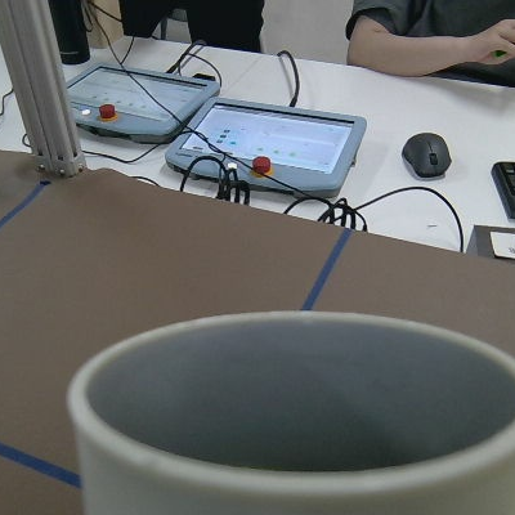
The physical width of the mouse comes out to 66 mm.
